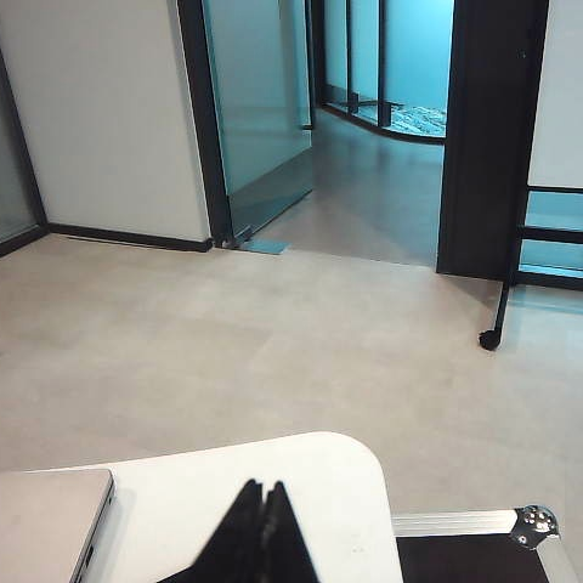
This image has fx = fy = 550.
1. In the direction the gripper is pointing, how far off is the laptop? Round it.
Around 16 cm forward.
2. Which side of the fingers is the laptop on, and how far over? Round it.
20 cm to the left.
